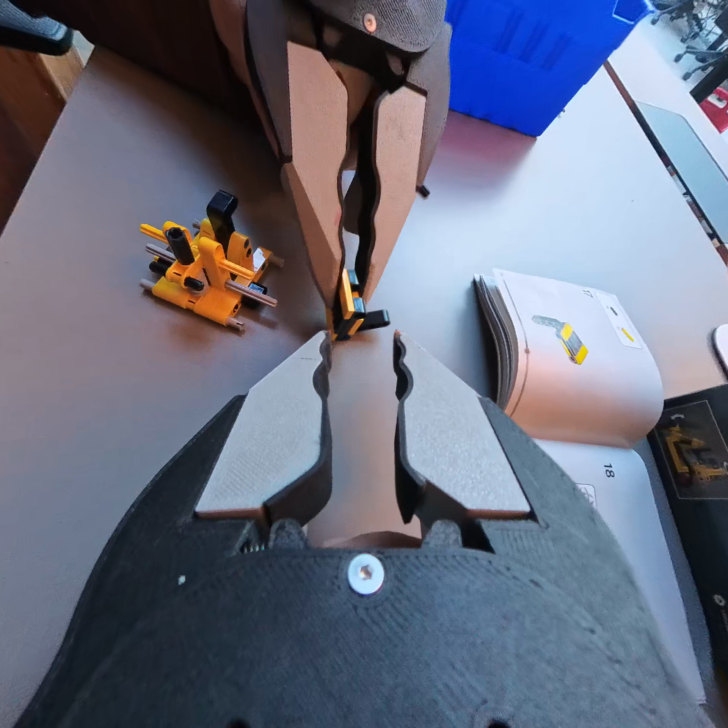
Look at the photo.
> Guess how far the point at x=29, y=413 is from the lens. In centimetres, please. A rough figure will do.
In camera coordinates, the point at x=29, y=413 has a depth of 13 centimetres.
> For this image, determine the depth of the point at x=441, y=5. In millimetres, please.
The range from the camera to the point at x=441, y=5 is 133 millimetres.
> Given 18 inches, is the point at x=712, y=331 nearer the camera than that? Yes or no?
yes
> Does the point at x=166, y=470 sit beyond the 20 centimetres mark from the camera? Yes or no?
no
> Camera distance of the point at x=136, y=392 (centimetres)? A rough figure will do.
From where the picture was taken, the point at x=136, y=392 is about 14 centimetres away.
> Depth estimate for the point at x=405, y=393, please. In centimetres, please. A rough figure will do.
The point at x=405, y=393 sits 11 centimetres from the camera.
